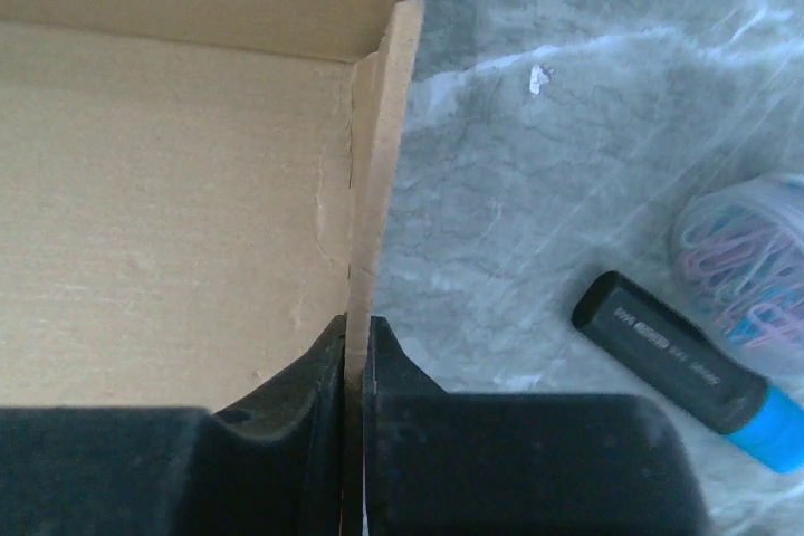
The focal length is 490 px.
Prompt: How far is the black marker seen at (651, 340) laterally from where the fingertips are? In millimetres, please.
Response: right: 98

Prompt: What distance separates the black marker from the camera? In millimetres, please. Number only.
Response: 164

